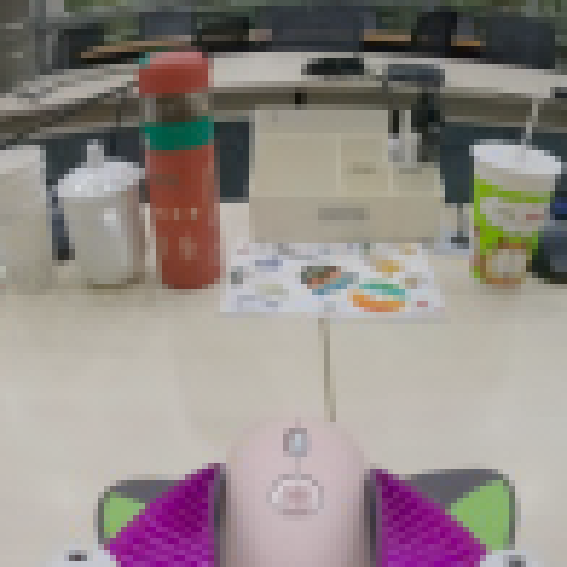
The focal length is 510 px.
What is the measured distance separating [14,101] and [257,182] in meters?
1.58

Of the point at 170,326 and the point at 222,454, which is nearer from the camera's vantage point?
the point at 222,454

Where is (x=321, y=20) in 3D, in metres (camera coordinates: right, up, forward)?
(0.192, 1.390, 2.416)

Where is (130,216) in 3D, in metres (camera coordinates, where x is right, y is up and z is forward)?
(-0.145, 0.063, 0.462)

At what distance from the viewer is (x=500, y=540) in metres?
0.25

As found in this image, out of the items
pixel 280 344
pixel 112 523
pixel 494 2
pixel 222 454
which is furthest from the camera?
pixel 494 2

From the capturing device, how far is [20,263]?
0.47 m

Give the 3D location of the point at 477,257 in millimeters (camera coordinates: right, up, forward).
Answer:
(190, 26, 473)

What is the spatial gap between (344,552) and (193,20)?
449.4cm

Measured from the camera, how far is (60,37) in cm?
416.3

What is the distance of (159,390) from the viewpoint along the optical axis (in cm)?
37.1

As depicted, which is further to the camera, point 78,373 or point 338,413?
point 78,373

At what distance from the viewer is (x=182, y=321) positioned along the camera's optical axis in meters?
0.45

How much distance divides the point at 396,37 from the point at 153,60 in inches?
133.65

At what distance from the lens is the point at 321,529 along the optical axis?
0.414 feet

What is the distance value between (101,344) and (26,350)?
0.07 meters

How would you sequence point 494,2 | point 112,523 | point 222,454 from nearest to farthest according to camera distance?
point 112,523, point 222,454, point 494,2

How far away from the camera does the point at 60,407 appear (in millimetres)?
352

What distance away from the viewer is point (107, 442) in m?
0.32

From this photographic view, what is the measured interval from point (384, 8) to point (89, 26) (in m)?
3.00

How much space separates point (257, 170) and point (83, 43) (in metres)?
4.57

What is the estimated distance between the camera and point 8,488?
0.28 m

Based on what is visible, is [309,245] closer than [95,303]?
No
